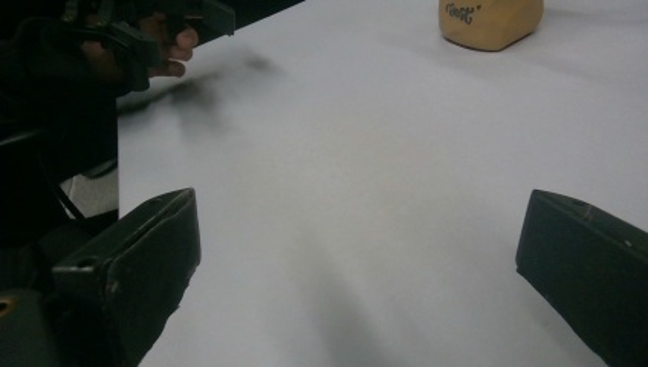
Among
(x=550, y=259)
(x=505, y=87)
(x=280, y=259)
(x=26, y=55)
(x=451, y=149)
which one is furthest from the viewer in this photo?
(x=26, y=55)

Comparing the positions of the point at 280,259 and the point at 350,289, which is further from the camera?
the point at 280,259

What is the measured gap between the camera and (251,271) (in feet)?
0.62

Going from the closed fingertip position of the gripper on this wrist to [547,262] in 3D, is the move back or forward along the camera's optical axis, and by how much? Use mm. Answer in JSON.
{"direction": "back", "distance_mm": 32}

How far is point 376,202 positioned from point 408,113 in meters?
0.09

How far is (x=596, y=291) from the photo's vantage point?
69 millimetres

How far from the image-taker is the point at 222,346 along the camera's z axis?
162 mm

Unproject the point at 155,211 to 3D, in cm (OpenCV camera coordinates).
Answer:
(-3.8, 0.6, 7.5)

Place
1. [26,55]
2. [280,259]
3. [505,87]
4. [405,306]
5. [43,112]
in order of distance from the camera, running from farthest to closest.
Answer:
[43,112] > [26,55] > [505,87] > [280,259] > [405,306]

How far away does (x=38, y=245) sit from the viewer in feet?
0.89

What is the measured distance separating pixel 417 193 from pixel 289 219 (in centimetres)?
8.0

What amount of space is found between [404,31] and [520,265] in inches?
13.06

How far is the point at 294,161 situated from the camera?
0.821 feet

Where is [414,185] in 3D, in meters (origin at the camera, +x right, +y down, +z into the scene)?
(0.056, 0.002, 0.203)

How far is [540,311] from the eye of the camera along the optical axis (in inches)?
5.40

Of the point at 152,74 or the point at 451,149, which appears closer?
the point at 451,149

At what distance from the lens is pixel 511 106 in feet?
0.76

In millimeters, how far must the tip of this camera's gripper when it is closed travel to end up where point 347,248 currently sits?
77

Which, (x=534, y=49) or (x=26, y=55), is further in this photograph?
(x=26, y=55)

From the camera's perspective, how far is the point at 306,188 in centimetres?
22.6

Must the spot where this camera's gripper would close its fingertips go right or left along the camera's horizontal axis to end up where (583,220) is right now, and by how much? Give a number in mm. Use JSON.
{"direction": "right", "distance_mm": 48}

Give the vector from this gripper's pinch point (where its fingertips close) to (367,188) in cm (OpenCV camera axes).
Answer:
(1.9, -0.3, 9.9)

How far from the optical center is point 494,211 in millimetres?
176

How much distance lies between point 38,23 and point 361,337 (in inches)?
15.74

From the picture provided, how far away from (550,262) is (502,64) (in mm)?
240

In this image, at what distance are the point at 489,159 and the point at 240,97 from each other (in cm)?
25.2

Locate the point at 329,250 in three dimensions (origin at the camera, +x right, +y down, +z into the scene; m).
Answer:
(0.003, 0.037, 0.186)
